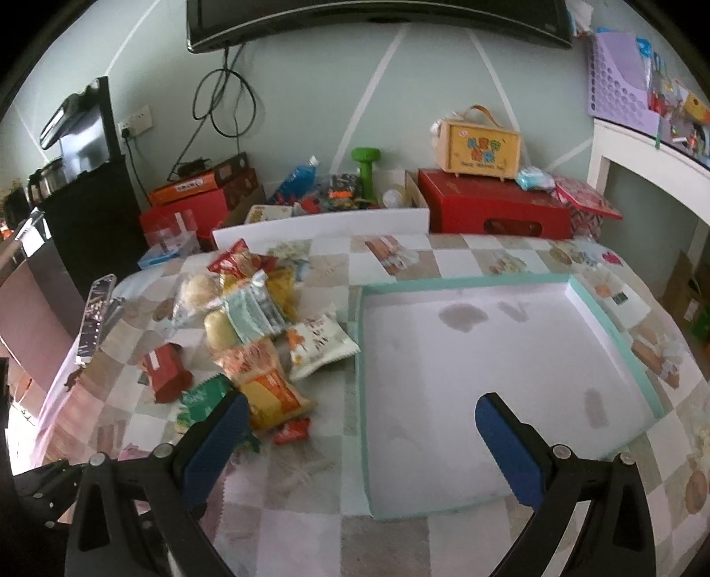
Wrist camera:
the point at 282,528/the point at 203,357 closer to camera: The point at 282,528
deeper of the point at 204,175 and the point at 539,354: The point at 204,175
the point at 172,123 to the point at 238,348 depth separation: 281 mm
range to the point at 241,339: 268 mm
